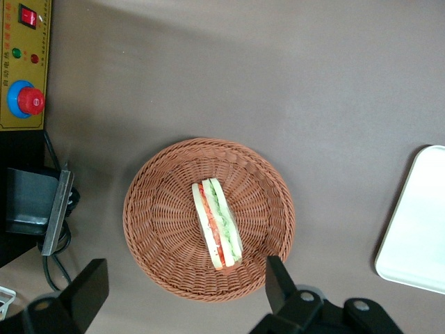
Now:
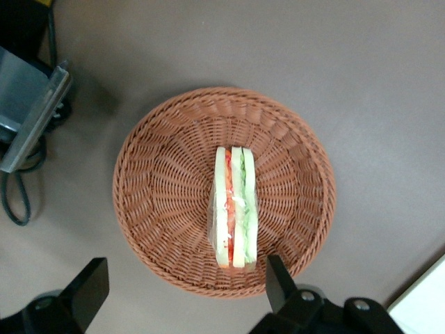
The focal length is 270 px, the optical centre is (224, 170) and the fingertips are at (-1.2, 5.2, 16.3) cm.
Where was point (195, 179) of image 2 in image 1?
[184, 213]
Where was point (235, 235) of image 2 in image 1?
[221, 244]
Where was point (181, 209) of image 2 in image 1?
[183, 239]
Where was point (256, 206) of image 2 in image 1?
[232, 217]
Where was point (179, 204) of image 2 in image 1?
[180, 236]
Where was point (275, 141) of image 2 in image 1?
[233, 165]
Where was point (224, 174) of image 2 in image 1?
[202, 202]
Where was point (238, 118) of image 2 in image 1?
[200, 158]
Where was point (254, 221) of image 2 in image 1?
[232, 229]
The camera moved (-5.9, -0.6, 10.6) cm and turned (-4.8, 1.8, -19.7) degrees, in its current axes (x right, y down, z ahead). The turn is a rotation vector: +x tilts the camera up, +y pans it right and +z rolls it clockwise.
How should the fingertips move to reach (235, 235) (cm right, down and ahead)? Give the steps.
Same point in image 1: (221, 244)
Lens distortion: small
With the camera's turn undone = (221, 244) rotated by (4.8, -1.8, 19.7) degrees = (192, 214)
Shift in x = 192 - 235 = -43 px
Pixels from centre = 192 - 224 = -32 px
Depth = (focal length · move right - pixels from centre · move ahead) / shift = (270 · (-5.9) - (-32) · 10.6) / (-43) = (-1593 - (-339.2)) / (-43) = -1253.8 / (-43) = 29.2 cm
Right of the camera = (x - centre x) · depth / focal length = (235 - 224) · 29.2 / 270 = 1.2 cm
Down from the camera = (y - centre y) · depth / focal length = (235 - 170) · 29.2 / 270 = 7.0 cm
From the fingertips = (right, down, depth) - fingertips = (1.2, 7.0, 29.2) - (-1.2, 5.2, 16.3) = (2.4, 1.8, 12.9) cm
Between the fingers? no
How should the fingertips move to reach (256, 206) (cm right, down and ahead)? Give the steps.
Same point in image 1: (232, 217)
Lens distortion: small
With the camera's turn undone = (232, 217) rotated by (4.8, -1.8, 19.7) degrees = (211, 193)
Shift in x = 211 - 256 = -45 px
Pixels from centre = 211 - 224 = -13 px
Depth = (focal length · move right - pixels from centre · move ahead) / shift = (270 · (-5.9) - (-13) · 10.6) / (-45) = (-1593 - (-137.8)) / (-45) = -1455.2 / (-45) = 32.3 cm
Right of the camera = (x - centre x) · depth / focal length = (256 - 224) · 32.3 / 270 = 3.8 cm
Down from the camera = (y - centre y) · depth / focal length = (206 - 170) · 32.3 / 270 = 4.3 cm
From the fingertips = (right, down, depth) - fingertips = (3.8, 4.3, 32.3) - (-1.2, 5.2, 16.3) = (5.0, -0.9, 16.0) cm
Between the fingers? no
